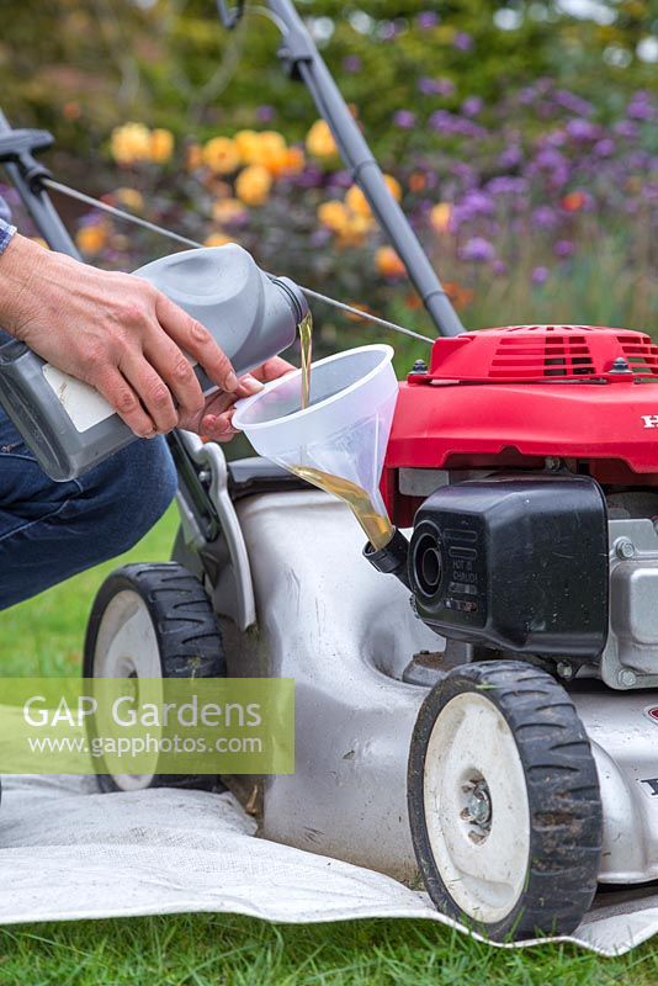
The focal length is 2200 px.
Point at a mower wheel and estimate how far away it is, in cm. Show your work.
Position in the image: (505, 801)
Endpoints: (486, 661), (525, 937)
Apparent size = sqrt((525 - 486)**2 + (937 - 661)**2) = 279 px
Physical size ~ 19.3 cm
Distance = focal length * physical size / apparent size = 2200 * 19.3 / 279 = 152.2 cm
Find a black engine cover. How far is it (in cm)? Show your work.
Position in the image: (515, 565)
Endpoints: (412, 540), (606, 587)
Apparent size = sqrt((606 - 412)**2 + (587 - 540)**2) = 200 px
Physical size ~ 14.3 cm
Distance = focal length * physical size / apparent size = 2200 * 14.3 / 200 = 157.3 cm
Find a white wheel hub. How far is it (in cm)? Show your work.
Position in the image: (476, 807)
Endpoints: (463, 694), (488, 923)
Apparent size = sqrt((488 - 463)**2 + (923 - 694)**2) = 230 px
Physical size ~ 16.4 cm
Distance = focal length * physical size / apparent size = 2200 * 16.4 / 230 = 156.9 cm
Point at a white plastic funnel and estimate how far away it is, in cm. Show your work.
Position in the image: (328, 418)
Endpoints: (247, 436), (394, 403)
Apparent size = sqrt((394 - 247)**2 + (436 - 403)**2) = 151 px
Physical size ~ 11.5 cm
Distance = focal length * physical size / apparent size = 2200 * 11.5 / 151 = 167.5 cm
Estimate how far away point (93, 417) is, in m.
1.631
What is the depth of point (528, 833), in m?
1.490
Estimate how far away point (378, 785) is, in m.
1.731
